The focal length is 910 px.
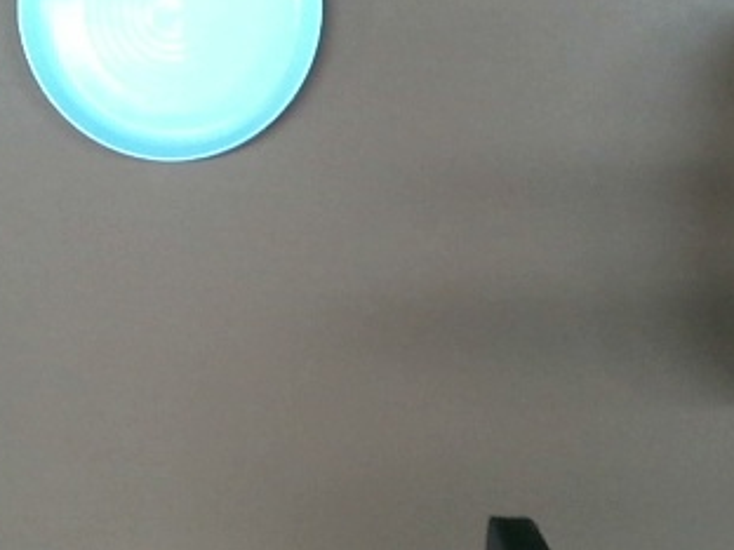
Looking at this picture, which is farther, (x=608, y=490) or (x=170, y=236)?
(x=608, y=490)

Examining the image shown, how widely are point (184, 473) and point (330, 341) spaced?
0.134 m

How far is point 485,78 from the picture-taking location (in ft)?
1.897

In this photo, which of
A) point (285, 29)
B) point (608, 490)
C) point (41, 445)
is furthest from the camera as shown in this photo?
point (608, 490)

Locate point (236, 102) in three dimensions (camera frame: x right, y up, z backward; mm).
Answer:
(-82, 108, -562)

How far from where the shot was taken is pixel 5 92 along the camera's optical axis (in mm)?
553

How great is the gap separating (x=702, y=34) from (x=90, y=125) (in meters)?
0.386

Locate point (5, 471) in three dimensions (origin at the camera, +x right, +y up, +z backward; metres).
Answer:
(-0.244, -0.133, -0.602)

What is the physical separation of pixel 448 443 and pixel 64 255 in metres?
0.282

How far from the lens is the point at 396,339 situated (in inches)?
23.89

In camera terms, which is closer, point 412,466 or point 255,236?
point 255,236

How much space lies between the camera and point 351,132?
1.895 ft

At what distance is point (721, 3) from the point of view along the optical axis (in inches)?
22.90

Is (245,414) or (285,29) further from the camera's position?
(245,414)

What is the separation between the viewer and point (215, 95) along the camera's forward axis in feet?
1.838

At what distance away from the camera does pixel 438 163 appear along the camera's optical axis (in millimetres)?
586

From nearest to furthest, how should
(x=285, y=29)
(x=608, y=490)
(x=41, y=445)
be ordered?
(x=285, y=29), (x=41, y=445), (x=608, y=490)

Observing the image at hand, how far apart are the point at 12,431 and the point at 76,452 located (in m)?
0.045

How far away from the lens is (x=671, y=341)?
24.53 inches

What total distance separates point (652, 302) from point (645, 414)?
0.252 feet

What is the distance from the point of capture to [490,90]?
0.580 m

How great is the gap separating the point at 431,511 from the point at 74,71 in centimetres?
37.3

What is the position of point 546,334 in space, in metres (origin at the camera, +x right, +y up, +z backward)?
(0.116, -0.038, -0.615)
